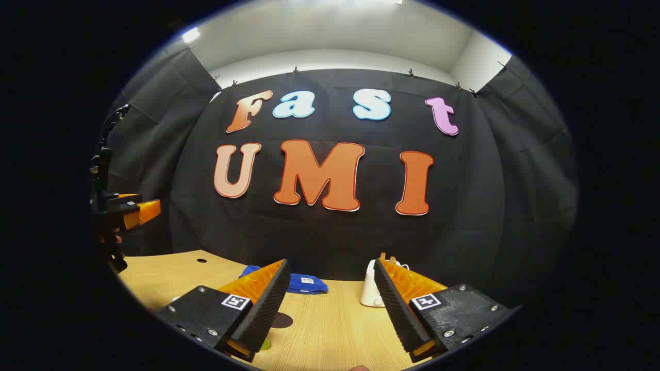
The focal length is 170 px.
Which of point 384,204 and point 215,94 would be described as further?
point 215,94

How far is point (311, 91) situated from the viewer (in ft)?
2.585

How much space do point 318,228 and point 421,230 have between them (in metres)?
0.430

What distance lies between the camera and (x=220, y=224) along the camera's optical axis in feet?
2.268

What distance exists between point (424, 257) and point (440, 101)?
988 mm

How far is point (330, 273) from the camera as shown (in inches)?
24.81

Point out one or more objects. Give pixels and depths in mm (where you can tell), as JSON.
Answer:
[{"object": "dark round coaster", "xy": [282, 320]}, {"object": "folded blue cloth", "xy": [304, 283], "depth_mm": 538}]

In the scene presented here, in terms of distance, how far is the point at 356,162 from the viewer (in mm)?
671

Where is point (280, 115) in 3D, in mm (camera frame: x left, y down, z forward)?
(277, -453, 767)

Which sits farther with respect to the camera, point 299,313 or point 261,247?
point 261,247

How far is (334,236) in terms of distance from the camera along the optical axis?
2.098ft

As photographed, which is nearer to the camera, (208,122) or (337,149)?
(337,149)

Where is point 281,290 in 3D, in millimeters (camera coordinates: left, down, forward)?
(41, 93, 107)

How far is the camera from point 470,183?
603 mm

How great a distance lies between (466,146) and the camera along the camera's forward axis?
25.01 inches

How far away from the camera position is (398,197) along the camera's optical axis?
0.633 m

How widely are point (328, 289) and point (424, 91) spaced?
1.273 metres

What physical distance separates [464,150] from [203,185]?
144.2cm
